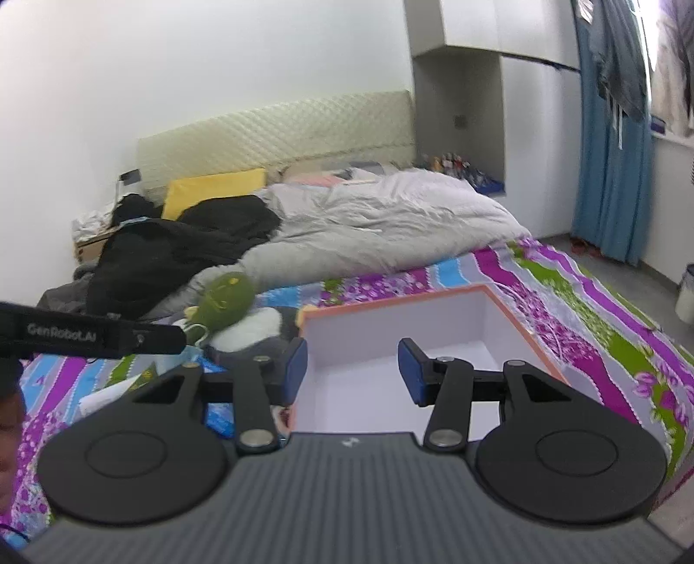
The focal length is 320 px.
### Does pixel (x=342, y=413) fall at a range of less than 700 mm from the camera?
yes

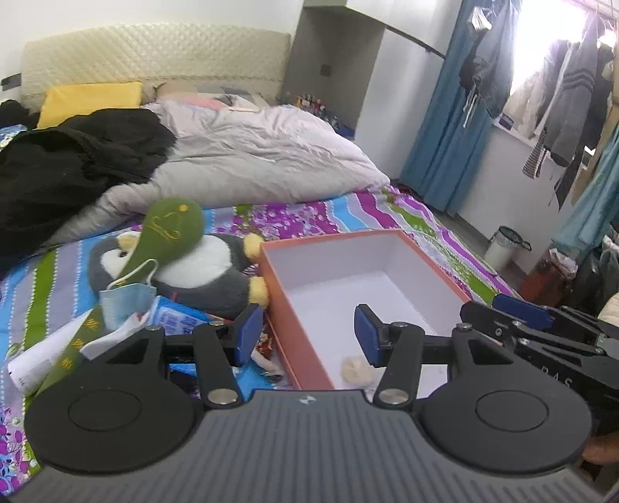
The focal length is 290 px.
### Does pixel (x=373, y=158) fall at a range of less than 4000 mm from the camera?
yes

